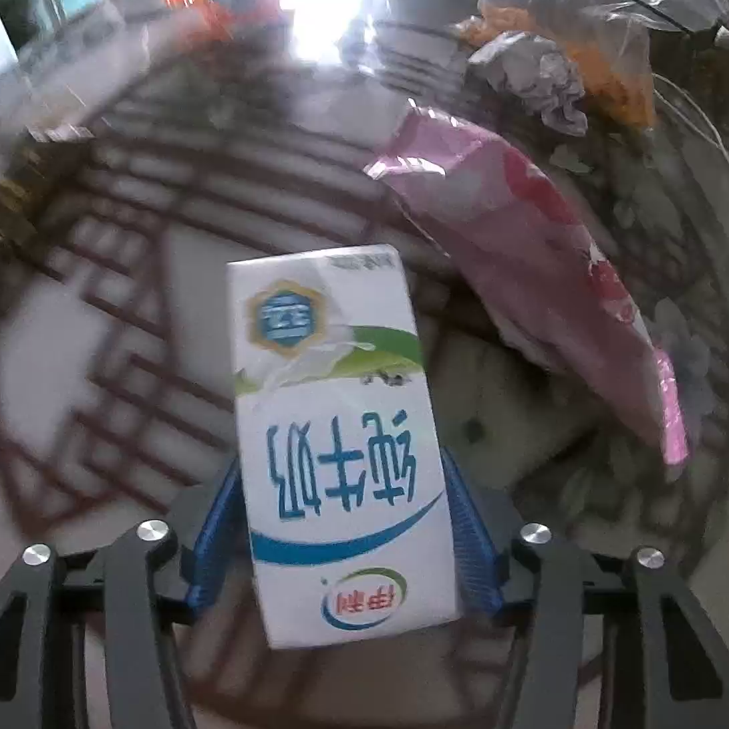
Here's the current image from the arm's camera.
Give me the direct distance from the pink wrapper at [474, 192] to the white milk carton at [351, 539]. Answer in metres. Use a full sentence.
The actual distance between the pink wrapper at [474, 192] and the white milk carton at [351, 539] is close to 0.110 metres.
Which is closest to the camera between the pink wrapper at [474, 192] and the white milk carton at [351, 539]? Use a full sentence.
Of the pink wrapper at [474, 192] and the white milk carton at [351, 539], the shallower in depth is the white milk carton.
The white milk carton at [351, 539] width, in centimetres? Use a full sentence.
The width of the white milk carton at [351, 539] is 5.0 centimetres.
